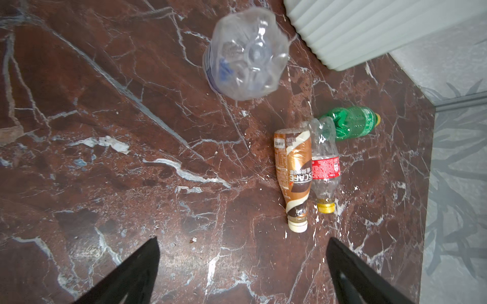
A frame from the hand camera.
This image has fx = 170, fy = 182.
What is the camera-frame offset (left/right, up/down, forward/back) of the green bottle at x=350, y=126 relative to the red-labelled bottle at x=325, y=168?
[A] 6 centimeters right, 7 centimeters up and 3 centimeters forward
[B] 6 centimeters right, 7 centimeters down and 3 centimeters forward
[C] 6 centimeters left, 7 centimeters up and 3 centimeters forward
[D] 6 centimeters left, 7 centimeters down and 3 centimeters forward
[A] 6 centimeters right, 7 centimeters up and 3 centimeters forward
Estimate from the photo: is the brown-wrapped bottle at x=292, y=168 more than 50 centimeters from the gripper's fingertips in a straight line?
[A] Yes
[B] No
[B] No
